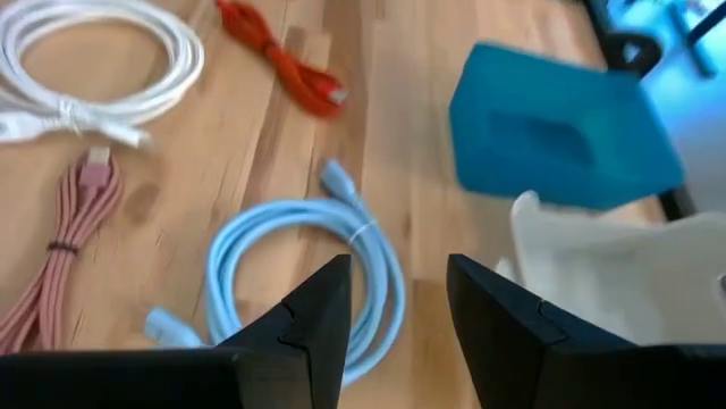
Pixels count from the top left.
Where along the depth axis is the teal bin located at (558, 134), counting from the camera?
Answer: 386 mm
Estimate how far the teal bin located at (558, 134) lies from the white bin located at (631, 276) in the physical scene.
Answer: 156 mm
Estimate the physical length of the teal bin located at (558, 134) from the picture.
Answer: 193 mm
